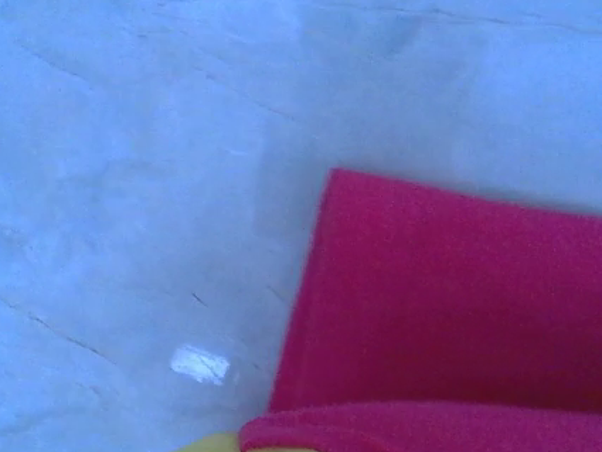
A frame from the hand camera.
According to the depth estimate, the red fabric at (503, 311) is 15 centimetres from the camera.
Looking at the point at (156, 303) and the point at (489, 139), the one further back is the point at (156, 303).
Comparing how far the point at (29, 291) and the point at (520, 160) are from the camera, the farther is the point at (29, 291).
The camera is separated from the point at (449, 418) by 15 centimetres.
